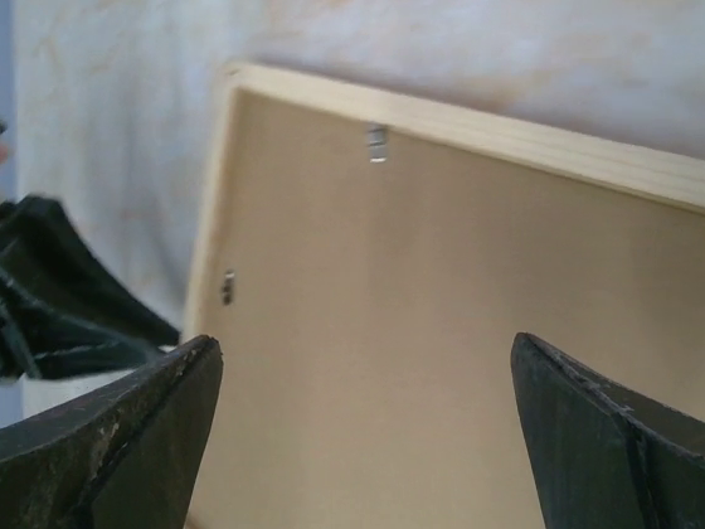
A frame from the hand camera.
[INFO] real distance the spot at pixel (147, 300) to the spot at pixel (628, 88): 0.374 metres
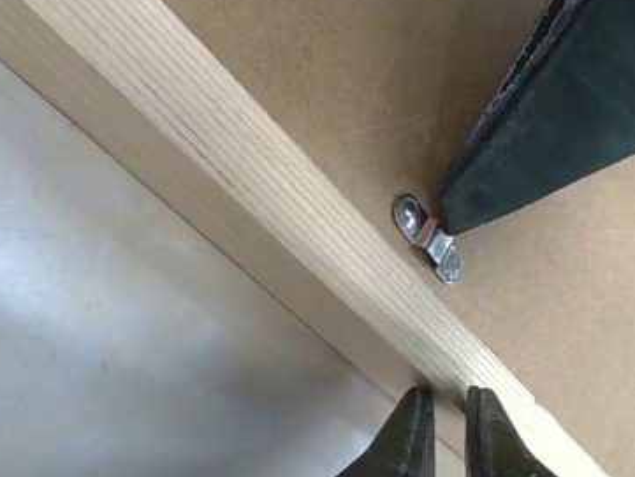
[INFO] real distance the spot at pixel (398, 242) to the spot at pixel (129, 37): 0.062 metres
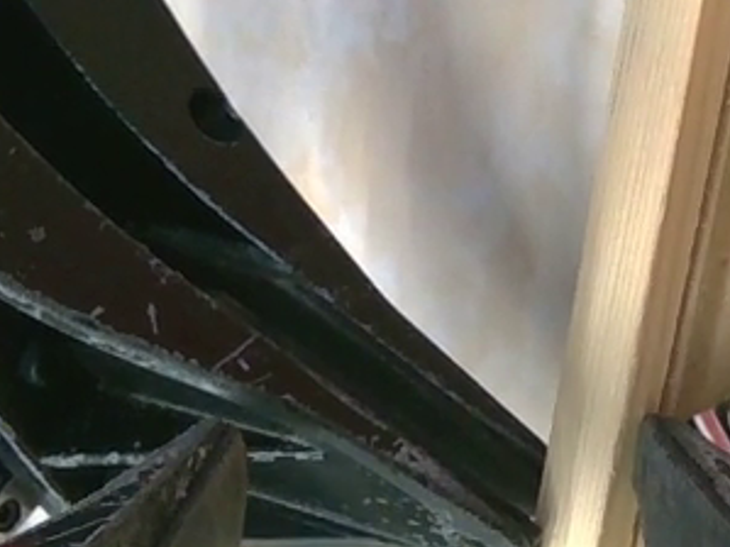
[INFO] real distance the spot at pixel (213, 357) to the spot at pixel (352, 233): 0.105 metres
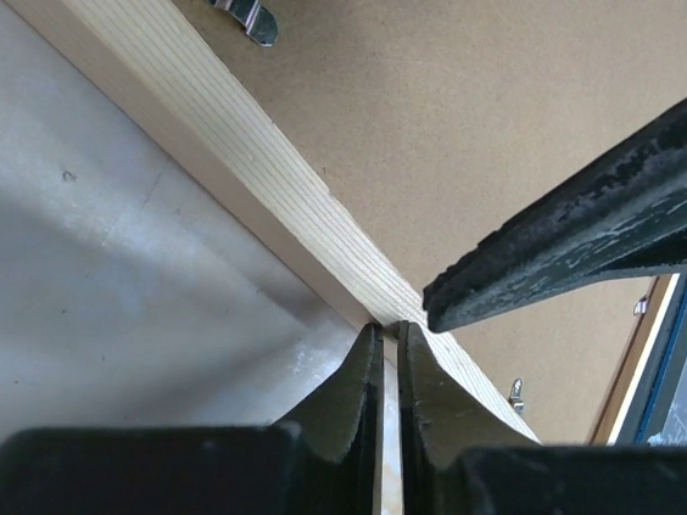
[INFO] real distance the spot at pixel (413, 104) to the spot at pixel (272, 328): 0.078 metres
